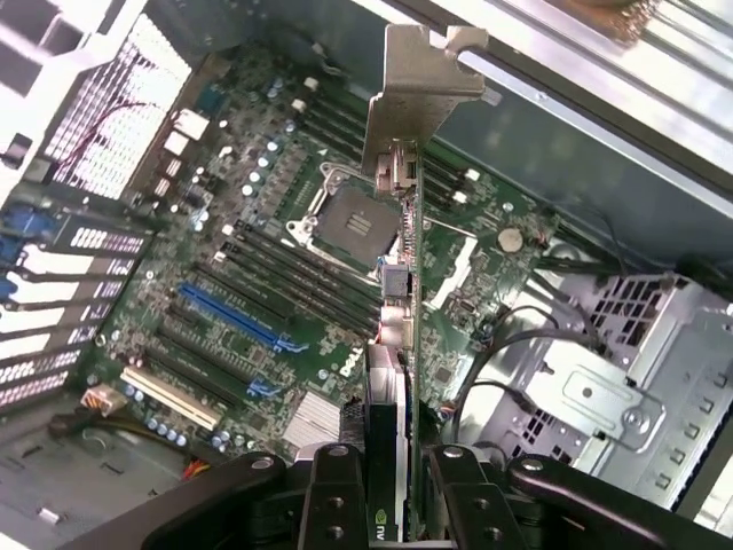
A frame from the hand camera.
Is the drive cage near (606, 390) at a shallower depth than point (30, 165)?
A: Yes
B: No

B

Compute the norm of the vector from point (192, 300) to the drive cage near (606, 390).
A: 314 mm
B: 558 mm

A

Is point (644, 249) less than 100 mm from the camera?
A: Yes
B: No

B

